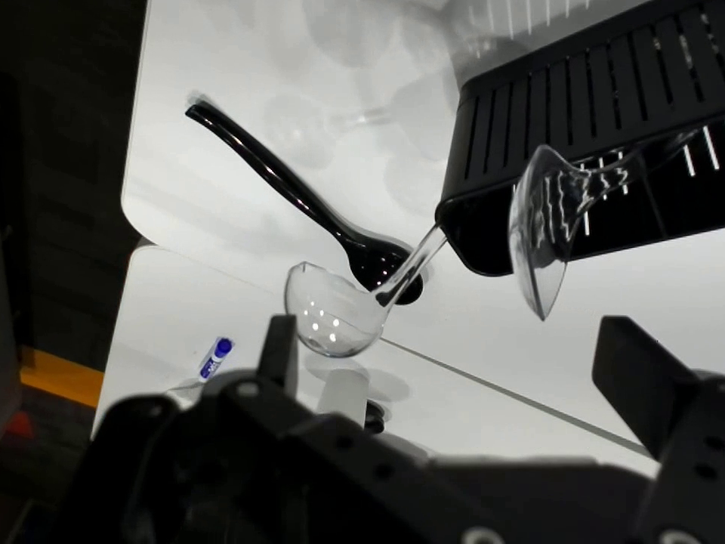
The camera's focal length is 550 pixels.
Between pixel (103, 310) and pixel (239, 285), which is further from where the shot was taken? Farther: pixel (103, 310)
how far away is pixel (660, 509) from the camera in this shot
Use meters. Roughly 0.076 metres from the viewpoint.
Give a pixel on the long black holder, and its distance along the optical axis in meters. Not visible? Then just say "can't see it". (532, 132), 0.273 metres
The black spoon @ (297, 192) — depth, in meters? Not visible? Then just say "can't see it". 0.440 metres.
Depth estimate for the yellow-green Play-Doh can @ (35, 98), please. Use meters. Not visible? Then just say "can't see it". can't see it
